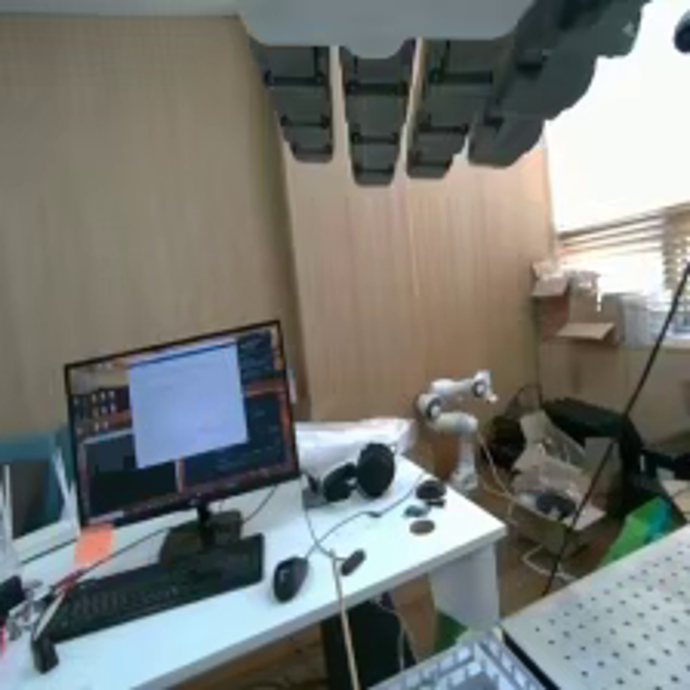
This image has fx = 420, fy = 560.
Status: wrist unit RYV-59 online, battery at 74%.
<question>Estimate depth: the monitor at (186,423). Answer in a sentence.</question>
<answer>Seen from the camera, the monitor at (186,423) lies at a depth of 1.06 m.</answer>
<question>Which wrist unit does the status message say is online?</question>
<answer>The status message says wrist unit RYV-59 is online.</answer>
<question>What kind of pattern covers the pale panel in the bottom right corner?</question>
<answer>It is covered with rows of small dark holes.</answer>
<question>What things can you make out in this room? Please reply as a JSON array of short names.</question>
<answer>["desk", "computer screen", "keyboard", "mouse", "headphones", "white robot arm", "cardboard boxes", "window blinds", "wood-look wall panels", "perforated panel", "gripper fingers"]</answer>
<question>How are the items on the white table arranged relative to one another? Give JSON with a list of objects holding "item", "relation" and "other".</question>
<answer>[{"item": "keyboard", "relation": "on", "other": "table"}, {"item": "mouse", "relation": "next to", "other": "keyboard"}, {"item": "headphones", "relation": "on", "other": "table"}]</answer>
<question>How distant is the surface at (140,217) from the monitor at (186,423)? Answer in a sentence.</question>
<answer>As the crow flies, the monitor at (186,423) to the surface at (140,217) is 1.84 m.</answer>
